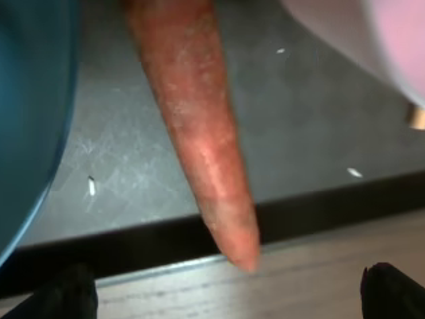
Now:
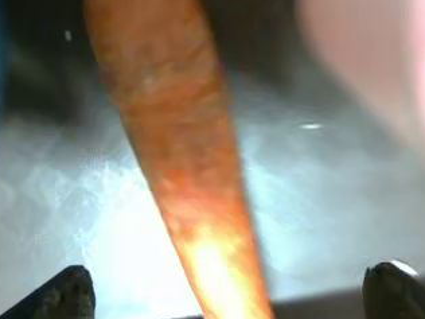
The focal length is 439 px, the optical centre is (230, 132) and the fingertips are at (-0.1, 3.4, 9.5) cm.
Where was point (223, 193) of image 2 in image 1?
[217, 94]
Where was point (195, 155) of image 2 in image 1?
[195, 61]
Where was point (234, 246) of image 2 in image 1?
[225, 140]
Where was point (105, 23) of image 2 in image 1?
out of view
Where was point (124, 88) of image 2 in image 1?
[140, 4]
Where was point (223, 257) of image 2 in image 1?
[216, 149]
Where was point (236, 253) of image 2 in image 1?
[226, 146]
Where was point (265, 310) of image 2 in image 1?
[248, 197]
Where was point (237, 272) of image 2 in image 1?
[226, 163]
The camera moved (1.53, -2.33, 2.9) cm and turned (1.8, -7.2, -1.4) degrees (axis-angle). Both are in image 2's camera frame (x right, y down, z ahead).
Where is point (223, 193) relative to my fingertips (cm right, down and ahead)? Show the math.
Same point in image 1: (217, 94)
Lens distortion: small
Corrected for the turn = (217, 94) rotated by (-1.8, 7.2, 1.4) degrees = (273, 108)
Disparity in y = 108 − 193 = -85 px
Pixels from centre = 108 − 132 = -24 px
Depth = (focal length × move down − pixels from centre × move ahead) ÷ disparity = (439 × (-2.33) − (-24) × 2.9) ÷ (-85) = (-1022.87 − (-69.6)) ÷ (-85) = -953.27 ÷ (-85) = 11.2 cm
Right of the camera = (x − centre x) × depth ÷ focal length = (223 − 230) × 11.2 ÷ 439 = -0.2 cm
Down from the camera = (y − centre y) × depth ÷ focal length = (193 − 132) × 11.2 ÷ 439 = 1.6 cm
Offset = (right, down, depth) − fingertips = (-0.2, 1.6, 11.2) − (-0.1, 3.4, 9.5) = (-0.1, -1.8, 1.7) cm
Between the fingers? no
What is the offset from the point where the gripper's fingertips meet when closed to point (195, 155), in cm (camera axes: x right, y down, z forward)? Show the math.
Same point in image 1: (195, 61)
Lens distortion: small
Corrected for the turn = (195, 61) rotated by (-1.8, 7.2, 1.4) degrees = (252, 75)
Disparity in y = 75 − 155 = -80 px
Pixels from centre = 75 − 132 = -57 px
Depth = (focal length × move down − pixels from centre × move ahead) ÷ disparity = (439 × (-2.33) − (-57) × 2.9) ÷ (-80) = (-1022.87 − (-165.3)) ÷ (-80) = -857.57 ÷ (-80) = 10.7 cm
Right of the camera = (x − centre x) × depth ÷ focal length = (195 − 230) × 10.7 ÷ 439 = -0.9 cm
Down from the camera = (y − centre y) × depth ÷ focal length = (155 − 132) × 10.7 ÷ 439 = 0.6 cm
Offset = (right, down, depth) − fingertips = (-0.9, 0.6, 10.7) − (-0.1, 3.4, 9.5) = (-0.8, -2.8, 1.2) cm
Between the fingers? no
